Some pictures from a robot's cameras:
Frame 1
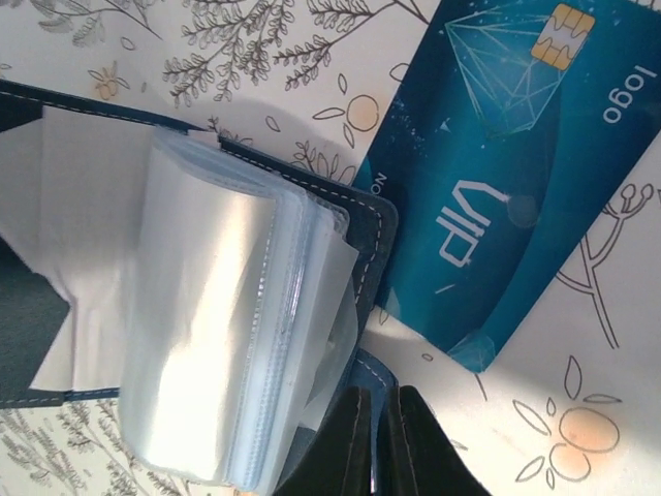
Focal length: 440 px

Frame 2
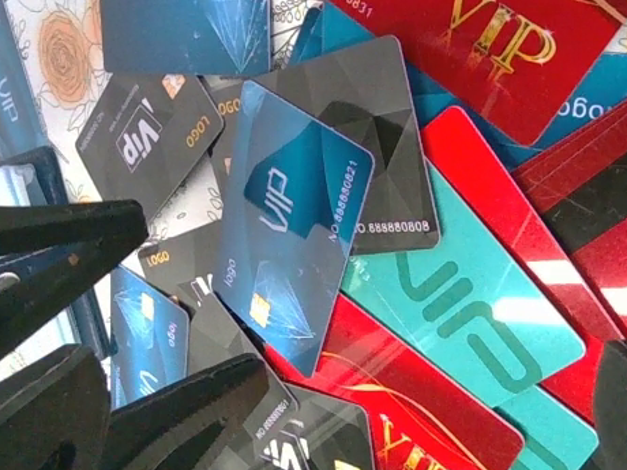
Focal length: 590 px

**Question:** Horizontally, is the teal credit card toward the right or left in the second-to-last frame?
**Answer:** Right.

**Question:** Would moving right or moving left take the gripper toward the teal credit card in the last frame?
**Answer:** Right.

